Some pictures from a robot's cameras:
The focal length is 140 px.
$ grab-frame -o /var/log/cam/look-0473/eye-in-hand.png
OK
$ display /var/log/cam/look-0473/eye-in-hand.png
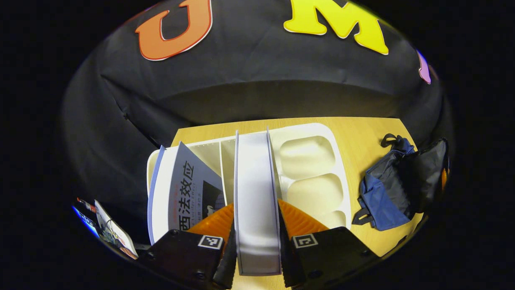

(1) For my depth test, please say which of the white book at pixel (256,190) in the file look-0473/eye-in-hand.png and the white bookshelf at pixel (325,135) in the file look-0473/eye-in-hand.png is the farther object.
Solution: the white bookshelf
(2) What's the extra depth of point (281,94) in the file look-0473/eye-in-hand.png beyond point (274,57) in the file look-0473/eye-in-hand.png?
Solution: 0.099 m
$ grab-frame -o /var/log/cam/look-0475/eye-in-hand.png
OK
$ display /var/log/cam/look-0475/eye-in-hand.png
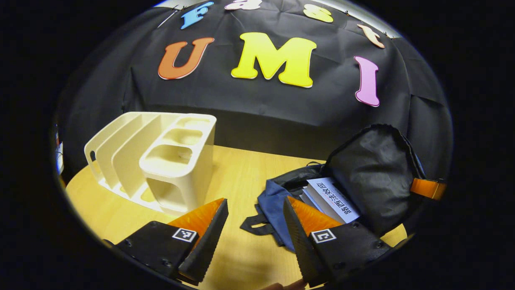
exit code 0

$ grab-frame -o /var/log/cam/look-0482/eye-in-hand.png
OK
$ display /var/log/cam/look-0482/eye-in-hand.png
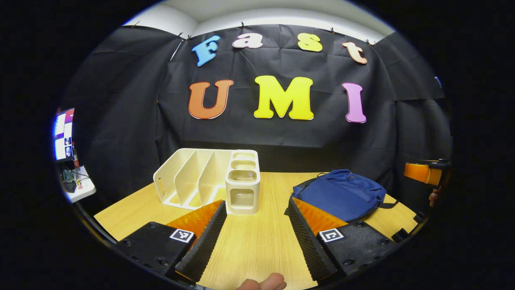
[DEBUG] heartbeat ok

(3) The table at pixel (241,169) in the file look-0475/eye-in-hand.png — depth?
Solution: 0.420 m
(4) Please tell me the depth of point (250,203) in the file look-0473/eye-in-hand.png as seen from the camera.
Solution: 0.110 m
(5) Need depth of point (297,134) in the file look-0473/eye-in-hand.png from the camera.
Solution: 0.202 m
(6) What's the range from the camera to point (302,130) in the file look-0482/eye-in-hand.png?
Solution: 0.720 m
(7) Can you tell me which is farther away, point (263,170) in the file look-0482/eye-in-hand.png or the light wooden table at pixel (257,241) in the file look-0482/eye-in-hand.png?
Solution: point (263,170) in the file look-0482/eye-in-hand.png
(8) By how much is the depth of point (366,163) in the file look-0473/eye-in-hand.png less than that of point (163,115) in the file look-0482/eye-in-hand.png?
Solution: 0.440 m
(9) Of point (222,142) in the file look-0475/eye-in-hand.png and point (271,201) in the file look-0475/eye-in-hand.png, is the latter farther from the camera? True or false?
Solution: false
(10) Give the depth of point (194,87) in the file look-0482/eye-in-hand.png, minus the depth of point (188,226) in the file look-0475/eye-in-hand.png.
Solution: 0.677 m
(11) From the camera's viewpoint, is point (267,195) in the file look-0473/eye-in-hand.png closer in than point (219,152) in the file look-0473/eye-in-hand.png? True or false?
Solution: true
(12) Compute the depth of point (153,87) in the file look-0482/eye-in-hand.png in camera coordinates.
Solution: 0.659 m
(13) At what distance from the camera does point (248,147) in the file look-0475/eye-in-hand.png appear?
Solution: 0.584 m
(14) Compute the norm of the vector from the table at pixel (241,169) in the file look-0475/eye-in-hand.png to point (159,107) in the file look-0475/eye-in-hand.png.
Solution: 0.544 m
